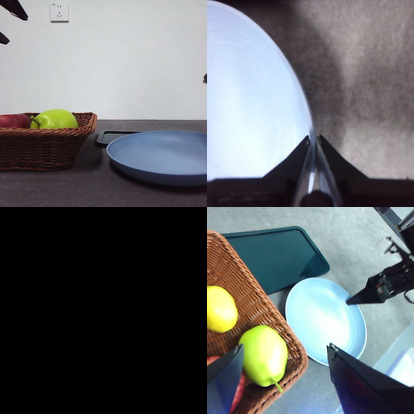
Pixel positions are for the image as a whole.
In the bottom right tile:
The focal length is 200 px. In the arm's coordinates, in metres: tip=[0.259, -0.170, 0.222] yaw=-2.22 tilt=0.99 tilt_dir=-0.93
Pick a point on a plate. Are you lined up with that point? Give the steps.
Plate: pixel (317, 314)
Where the gripper would land if it went straight down: (230, 404)
Error right in the picture ≈ 0.166 m
Error up in the picture ≈ 0.193 m
Picture right, in the arm's axes = (cos(yaw), sin(yaw)) = (cos(-2.22), sin(-2.22)) = (-0.605, -0.797)
Picture up, in the arm's axes = (-sin(yaw), cos(yaw)) = (0.797, -0.605)
Move = error right × picture right + error up × picture up = 0.166 × (-0.605, -0.797) + 0.193 × (0.797, -0.605) = (0.053, -0.249) m
Goal = tip + move = (0.259, -0.170) + (0.053, -0.249) = (0.312, -0.419) m
Length of the move = √(0.053² + (-0.249)²) = 0.255 m
Lined up (within 0.02 m)? 0.255 ≥ 0.02, so no
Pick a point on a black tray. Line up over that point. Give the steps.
Black tray: pixel (274, 254)
Where the gripper would land if it went straight down: (230, 404)
Error right in the picture ≈ 0.053 m
Error up in the picture ≈ 0.328 m
Picture right, in the arm's axes = (cos(yaw), sin(yaw)) = (cos(-2.22), sin(-2.22)) = (-0.605, -0.797)
Picture up, in the arm's axes = (-sin(yaw), cos(yaw)) = (0.797, -0.605)
Move = error right × picture right + error up × picture up = 0.053 × (-0.605, -0.797) + 0.328 × (0.797, -0.605) = (0.229, -0.241) m
Goal = tip + move = (0.259, -0.170) + (0.229, -0.241) = (0.488, -0.411) m
Length of the move = √(0.229² + (-0.241)²) = 0.332 m
Lined up before the move (within 0.02 m)? 0.332 ≥ 0.02, so no
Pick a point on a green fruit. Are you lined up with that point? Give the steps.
Green fruit: pixel (264, 354)
Where the gripper would land if it went straight down: (230, 404)
Error right in the picture ≈ 0.023 m
Error up in the picture ≈ 0.050 m
Picture right, in the arm's axes = (cos(yaw), sin(yaw)) = (cos(-2.22), sin(-2.22)) = (-0.605, -0.797)
Picture up, in the arm's axes = (-sin(yaw), cos(yaw)) = (0.797, -0.605)
Move = error right × picture right + error up × picture up = 0.023 × (-0.605, -0.797) + 0.050 × (0.797, -0.605) = (0.026, -0.049) m
Goal = tip + move = (0.259, -0.170) + (0.026, -0.049) = (0.285, -0.219) m
Length of the move = √(0.026² + (-0.049)²) = 0.055 m
Lined up (within 0.02 m)? 0.055 ≥ 0.02, so no
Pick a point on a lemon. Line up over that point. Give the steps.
Lemon: pixel (215, 308)
Where the gripper would land if it went straight down: (230, 404)
Error right in the picture ≈ -0.049 m
Error up in the picture ≈ 0.114 m
Picture right, in the arm's axes = (cos(yaw), sin(yaw)) = (cos(-2.22), sin(-2.22)) = (-0.605, -0.797)
Picture up, in the arm's axes = (-sin(yaw), cos(yaw)) = (0.797, -0.605)
Move = error right × picture right + error up × picture up = -0.049 × (-0.605, -0.797) + 0.114 × (0.797, -0.605) = (0.121, -0.030) m
Goal = tip + move = (0.259, -0.170) + (0.121, -0.030) = (0.380, -0.200) m
Length of the move = √(0.121² + (-0.030)²) = 0.125 m
Lined up before the move (within 0.02 m)? 0.125 ≥ 0.02, so no
